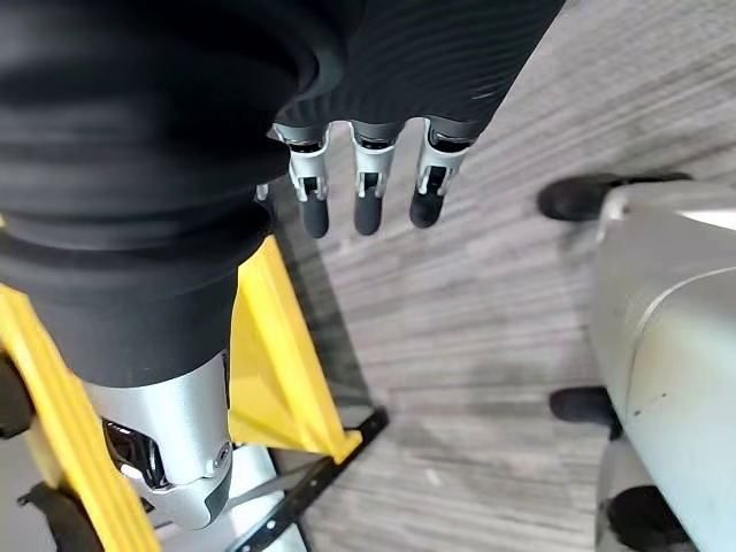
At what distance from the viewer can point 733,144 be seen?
16.87 inches

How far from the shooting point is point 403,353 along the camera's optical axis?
79.0 centimetres

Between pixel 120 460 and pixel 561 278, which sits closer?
pixel 120 460

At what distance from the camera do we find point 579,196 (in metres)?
0.52

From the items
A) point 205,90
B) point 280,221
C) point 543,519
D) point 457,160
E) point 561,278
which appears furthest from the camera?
point 280,221

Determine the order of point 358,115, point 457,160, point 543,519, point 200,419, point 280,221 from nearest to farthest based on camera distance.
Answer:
point 200,419, point 358,115, point 457,160, point 543,519, point 280,221

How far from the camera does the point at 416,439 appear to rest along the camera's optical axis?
83.4cm

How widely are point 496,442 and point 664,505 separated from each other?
0.49 m

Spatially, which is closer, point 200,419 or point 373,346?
point 200,419

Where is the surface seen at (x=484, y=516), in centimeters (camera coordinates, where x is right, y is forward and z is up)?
(28.6, 78.2, -47.9)

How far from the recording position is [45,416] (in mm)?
418

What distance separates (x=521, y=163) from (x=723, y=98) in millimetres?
230

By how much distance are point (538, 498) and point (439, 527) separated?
28.5 centimetres

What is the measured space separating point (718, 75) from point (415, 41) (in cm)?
58.2

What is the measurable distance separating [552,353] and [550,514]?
13.08 inches

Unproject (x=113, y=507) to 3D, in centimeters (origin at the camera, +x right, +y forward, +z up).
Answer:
(-28.5, 43.4, -25.6)

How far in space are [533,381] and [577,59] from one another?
19.40 inches

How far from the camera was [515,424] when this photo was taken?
68.0 centimetres

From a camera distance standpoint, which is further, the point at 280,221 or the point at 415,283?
the point at 280,221

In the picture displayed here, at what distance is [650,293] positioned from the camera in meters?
0.20

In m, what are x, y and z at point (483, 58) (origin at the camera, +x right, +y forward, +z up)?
(0.031, 0.084, 0.055)

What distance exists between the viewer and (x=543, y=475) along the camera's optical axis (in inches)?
26.60

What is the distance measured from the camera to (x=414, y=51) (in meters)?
0.08
